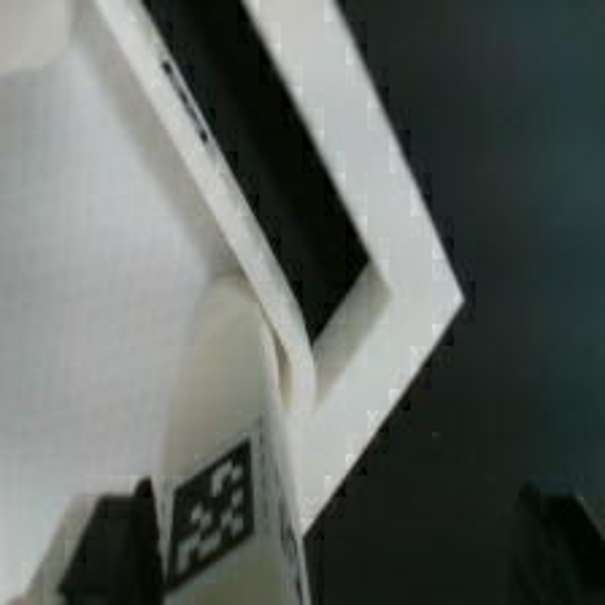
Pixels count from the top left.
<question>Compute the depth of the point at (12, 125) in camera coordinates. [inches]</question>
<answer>6.0 inches</answer>
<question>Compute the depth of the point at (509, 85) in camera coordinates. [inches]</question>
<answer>7.0 inches</answer>
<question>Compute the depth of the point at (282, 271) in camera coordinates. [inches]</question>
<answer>7.0 inches</answer>
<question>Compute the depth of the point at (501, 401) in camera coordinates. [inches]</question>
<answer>8.1 inches</answer>
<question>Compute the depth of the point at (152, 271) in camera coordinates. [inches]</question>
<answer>6.6 inches</answer>
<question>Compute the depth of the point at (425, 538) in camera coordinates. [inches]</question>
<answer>8.4 inches</answer>
